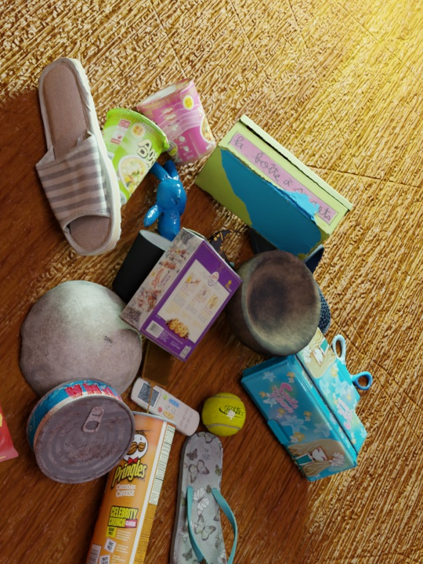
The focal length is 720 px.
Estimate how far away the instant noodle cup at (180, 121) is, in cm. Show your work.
Edges: (160, 90), (196, 160)
Actual span ≈ 12.0 cm
Span in the image = √((196 − 160)² + (160 − 90)²) = 79 px
Distance from the camera = focal length × actual span ÷ span in the image = 720 × 12.0 ÷ 79 = 109.4 cm
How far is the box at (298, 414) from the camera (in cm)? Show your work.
Edges: (280, 357), (352, 468)
Actual span ≈ 21.4 cm
Span in the image = √((352 − 280)² + (468 − 357)²) = 132 px
Distance from the camera = focal length × actual span ÷ span in the image = 720 × 21.4 ÷ 132 = 116.7 cm
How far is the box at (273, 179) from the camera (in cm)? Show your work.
Edges: (217, 143), (331, 235)
Actual span ≈ 22.8 cm
Span in the image = √((331 − 217)² + (235 − 143)²) = 146 px
Distance from the camera = focal length × actual span ÷ span in the image = 720 × 22.8 ÷ 146 = 112.4 cm
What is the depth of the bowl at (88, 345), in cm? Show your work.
Edges: (20, 338), (141, 338)
Actual span ≈ 16.1 cm
Span in the image = 141 − 20 = 121 px
Distance from the camera = focal length × actual span ÷ span in the image = 720 × 16.1 ÷ 121 = 95.8 cm
